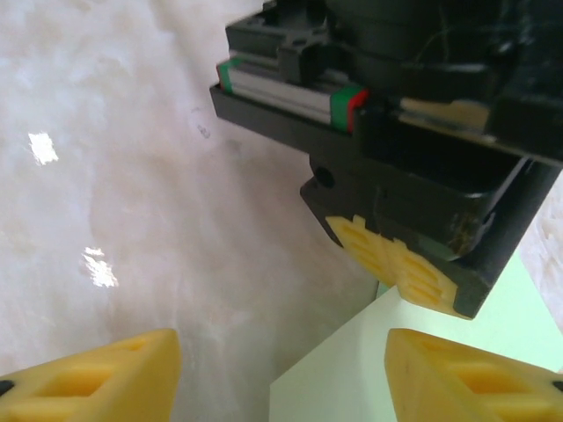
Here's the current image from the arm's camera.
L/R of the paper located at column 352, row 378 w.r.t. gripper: Right
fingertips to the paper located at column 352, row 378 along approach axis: 1.1 inches
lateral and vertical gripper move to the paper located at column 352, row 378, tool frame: Right 1.1 inches; down 1.9 inches
